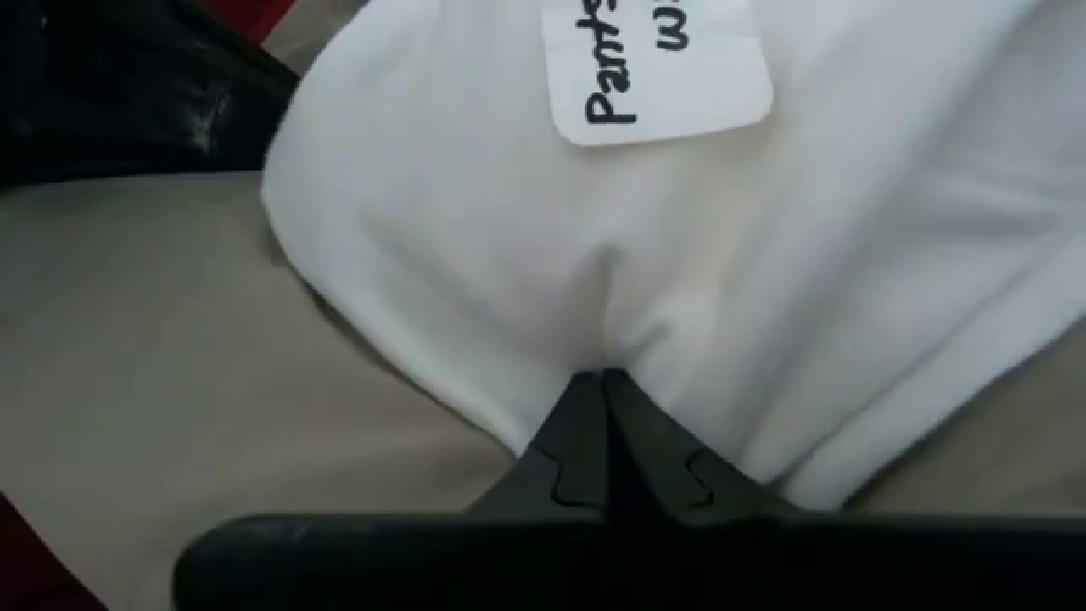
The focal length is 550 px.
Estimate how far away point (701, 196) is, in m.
0.112
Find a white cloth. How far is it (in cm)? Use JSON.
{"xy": [817, 263], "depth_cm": 10.5}
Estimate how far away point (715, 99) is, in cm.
11.2
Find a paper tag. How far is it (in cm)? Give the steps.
Location: (657, 70)
Edges: (548, 74), (763, 57)
Apparent size = √((763 - 548)² + (74 - 57)²) = 216 px
Physical size ≈ 4.4 cm
Depth = focal length · physical size / apparent size = 550 · 4.4 / 216 = 11.2 cm
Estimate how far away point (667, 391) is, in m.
0.111
